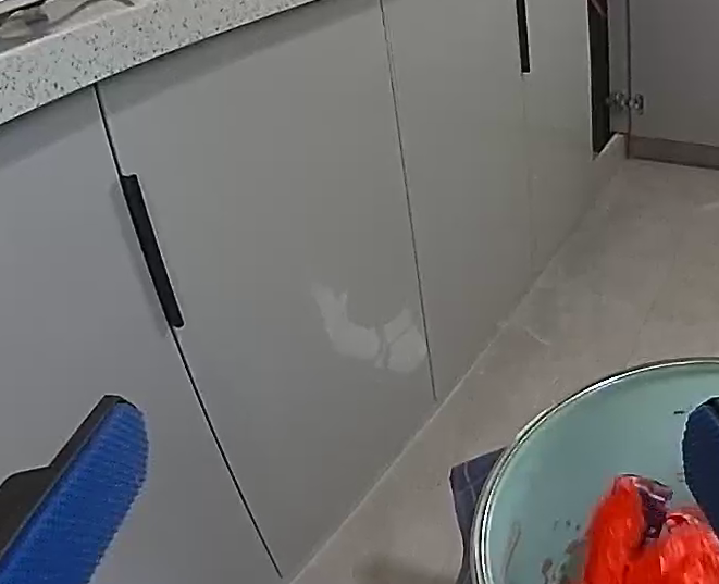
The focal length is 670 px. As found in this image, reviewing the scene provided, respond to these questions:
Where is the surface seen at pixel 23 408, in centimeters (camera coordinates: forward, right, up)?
(48.8, -27.0, -9.9)

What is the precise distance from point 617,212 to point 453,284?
31.55 inches

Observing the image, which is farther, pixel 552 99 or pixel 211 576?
pixel 552 99

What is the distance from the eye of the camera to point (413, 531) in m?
0.940

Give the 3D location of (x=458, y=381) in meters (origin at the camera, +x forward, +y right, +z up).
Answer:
(1.178, 0.174, -0.160)

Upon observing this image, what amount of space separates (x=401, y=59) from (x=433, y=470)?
62.4 cm

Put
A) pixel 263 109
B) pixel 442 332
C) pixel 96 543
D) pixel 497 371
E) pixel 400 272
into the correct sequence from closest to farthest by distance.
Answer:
1. pixel 96 543
2. pixel 263 109
3. pixel 400 272
4. pixel 442 332
5. pixel 497 371

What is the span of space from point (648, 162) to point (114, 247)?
1733 mm

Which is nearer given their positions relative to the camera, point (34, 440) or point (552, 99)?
point (34, 440)

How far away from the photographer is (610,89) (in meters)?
1.831

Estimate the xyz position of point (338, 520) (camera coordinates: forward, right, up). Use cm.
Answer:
(93.8, -3.3, -33.2)

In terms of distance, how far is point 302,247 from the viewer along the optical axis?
732 millimetres

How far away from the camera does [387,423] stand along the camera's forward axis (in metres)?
0.990

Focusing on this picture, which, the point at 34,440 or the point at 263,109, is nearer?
the point at 34,440

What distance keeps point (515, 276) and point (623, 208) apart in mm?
574

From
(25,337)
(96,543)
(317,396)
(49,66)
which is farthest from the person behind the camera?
(317,396)

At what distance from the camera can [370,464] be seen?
0.979m

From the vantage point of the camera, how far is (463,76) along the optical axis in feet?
3.072

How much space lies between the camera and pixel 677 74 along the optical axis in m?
1.680

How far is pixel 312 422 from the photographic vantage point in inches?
32.52

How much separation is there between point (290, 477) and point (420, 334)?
1.032ft

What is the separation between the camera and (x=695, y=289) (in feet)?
4.367

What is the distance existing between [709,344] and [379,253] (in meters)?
0.748
